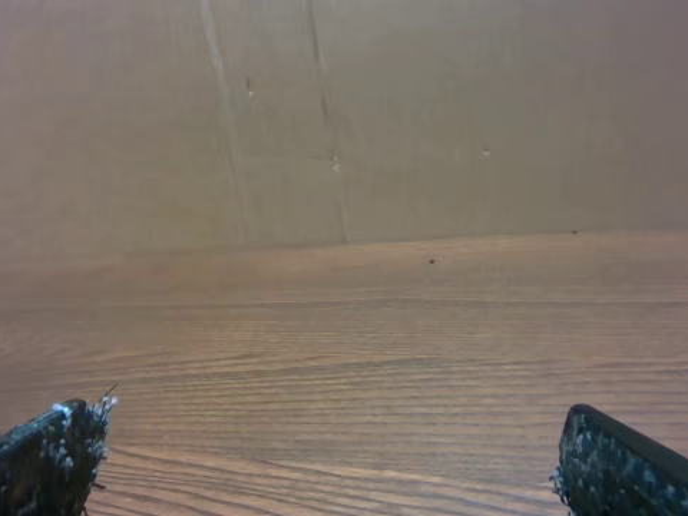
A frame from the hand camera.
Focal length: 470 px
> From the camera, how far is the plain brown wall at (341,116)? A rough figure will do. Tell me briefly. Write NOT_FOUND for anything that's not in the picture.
591mm.
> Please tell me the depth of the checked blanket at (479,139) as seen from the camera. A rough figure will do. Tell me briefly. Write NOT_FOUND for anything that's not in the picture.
NOT_FOUND
